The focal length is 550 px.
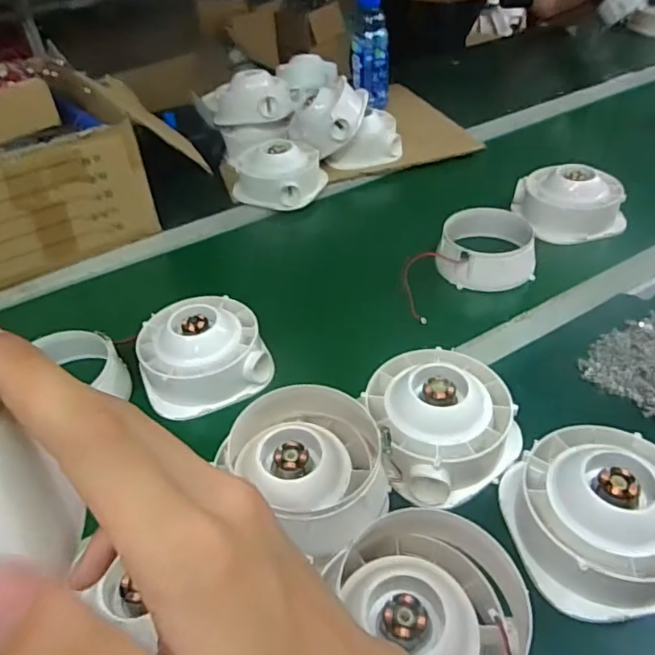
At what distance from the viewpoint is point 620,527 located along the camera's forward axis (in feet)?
1.283

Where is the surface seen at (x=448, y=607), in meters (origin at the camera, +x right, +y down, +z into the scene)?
(0.077, 0.177, 0.350)

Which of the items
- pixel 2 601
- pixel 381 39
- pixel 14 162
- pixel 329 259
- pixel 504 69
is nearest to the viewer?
pixel 2 601

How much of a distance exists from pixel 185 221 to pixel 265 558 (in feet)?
2.511

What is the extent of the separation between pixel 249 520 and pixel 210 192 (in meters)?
0.774

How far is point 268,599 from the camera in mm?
146

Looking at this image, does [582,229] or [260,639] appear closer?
[260,639]

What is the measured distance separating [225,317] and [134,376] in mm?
128

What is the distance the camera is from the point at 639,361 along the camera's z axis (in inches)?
22.21

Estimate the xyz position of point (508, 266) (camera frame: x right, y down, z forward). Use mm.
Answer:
(227, -76, 692)

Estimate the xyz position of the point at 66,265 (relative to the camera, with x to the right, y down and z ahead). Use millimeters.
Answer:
(-364, -86, 773)

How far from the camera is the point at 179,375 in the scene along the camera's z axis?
0.564 m

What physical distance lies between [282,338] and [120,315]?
25.1 cm

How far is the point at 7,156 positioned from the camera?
665mm

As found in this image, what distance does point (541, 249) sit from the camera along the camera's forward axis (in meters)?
0.760

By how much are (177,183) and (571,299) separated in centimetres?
56.8

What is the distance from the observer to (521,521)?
45.2 cm

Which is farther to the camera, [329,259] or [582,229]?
[329,259]

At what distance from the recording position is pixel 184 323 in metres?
0.587

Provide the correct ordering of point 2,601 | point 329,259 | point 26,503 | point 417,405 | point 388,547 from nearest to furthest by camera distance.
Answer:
point 2,601, point 26,503, point 388,547, point 417,405, point 329,259

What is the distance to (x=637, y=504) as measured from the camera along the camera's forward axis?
15.74 inches

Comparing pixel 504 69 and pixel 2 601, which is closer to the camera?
pixel 2 601

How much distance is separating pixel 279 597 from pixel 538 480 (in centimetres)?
35.6
